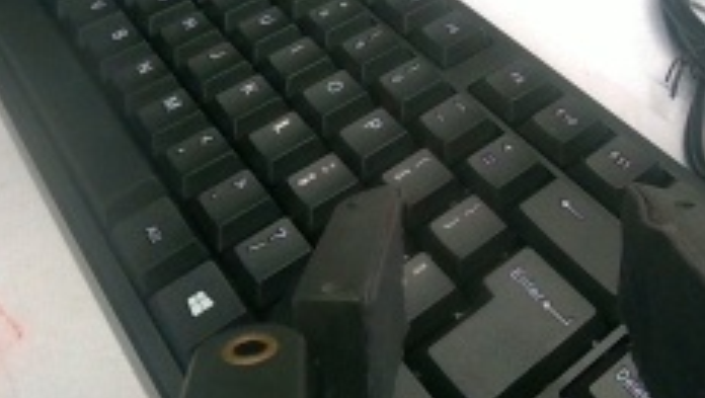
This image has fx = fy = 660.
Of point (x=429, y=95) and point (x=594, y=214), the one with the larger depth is point (x=429, y=95).
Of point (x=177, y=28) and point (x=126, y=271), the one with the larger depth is point (x=177, y=28).
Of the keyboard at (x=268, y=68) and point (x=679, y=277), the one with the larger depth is the keyboard at (x=268, y=68).
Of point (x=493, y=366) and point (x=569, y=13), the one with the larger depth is point (x=569, y=13).
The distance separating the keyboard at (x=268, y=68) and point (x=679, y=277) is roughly 14 centimetres.
